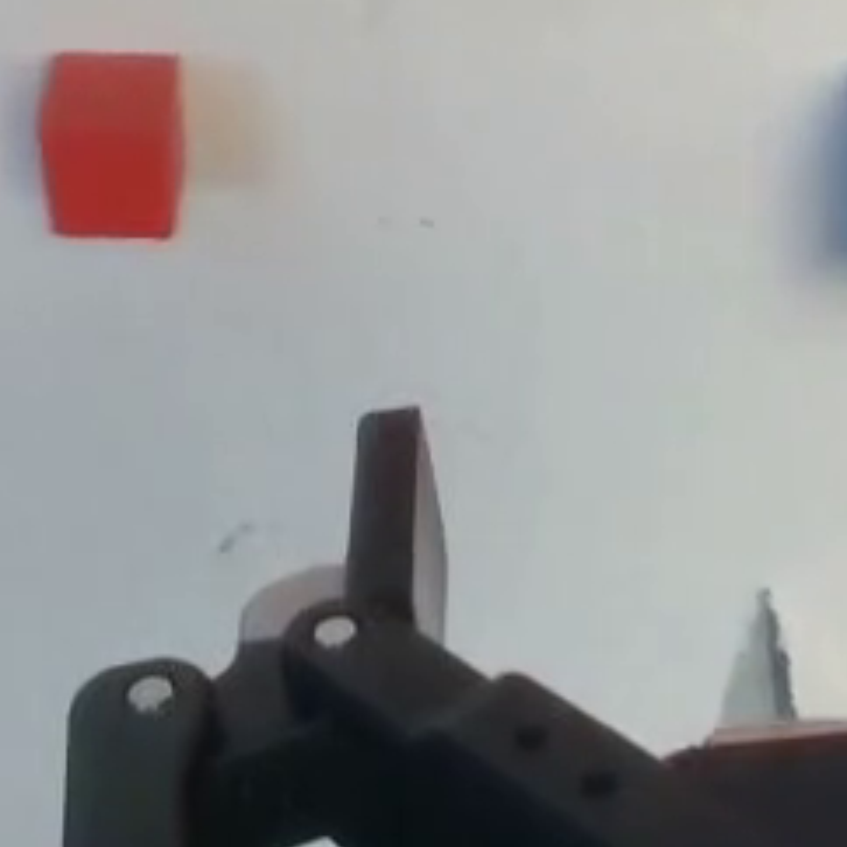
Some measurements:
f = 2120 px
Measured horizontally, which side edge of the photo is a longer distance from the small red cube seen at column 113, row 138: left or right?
right

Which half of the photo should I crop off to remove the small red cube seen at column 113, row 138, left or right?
left

